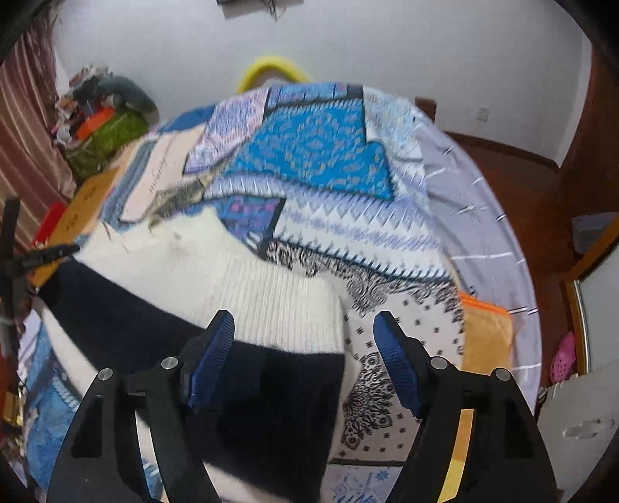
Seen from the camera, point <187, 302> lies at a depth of 19.2 cm.
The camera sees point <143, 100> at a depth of 107.9 cm.
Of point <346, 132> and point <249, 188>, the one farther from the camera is point <346, 132>.
